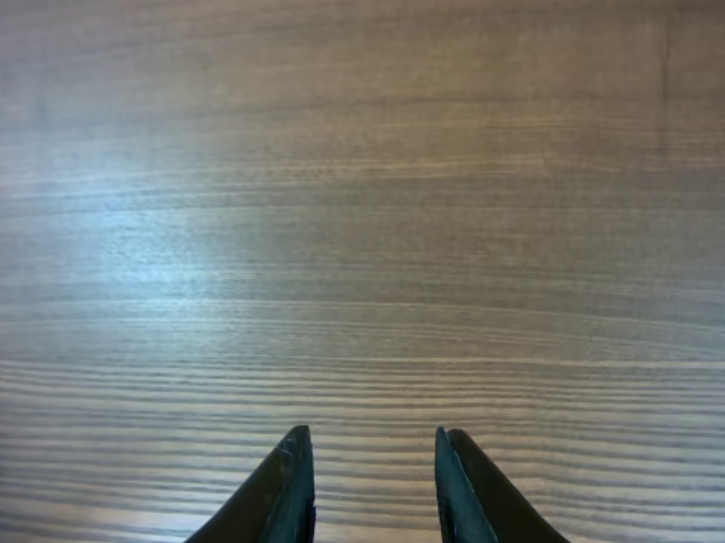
1. Tell me which of the spot at <373, 383> and the spot at <168, 32> sits nearer to the lens. Reply in plain English.
It looks like the spot at <373, 383> is nearer.
2. Tell me which of the spot at <275, 486> and the spot at <97, 481> sits nearer to the lens. Reply in plain English.
It looks like the spot at <275, 486> is nearer.
3. i need the depth for the spot at <533, 98>
Use cm. Reply in plain English.
Estimated at 31.6 cm.
4. Where along the depth axis is the spot at <298, 130>, counting from the camera? Use cm. Reply in plain English.
The spot at <298, 130> sits about 34.1 cm away.
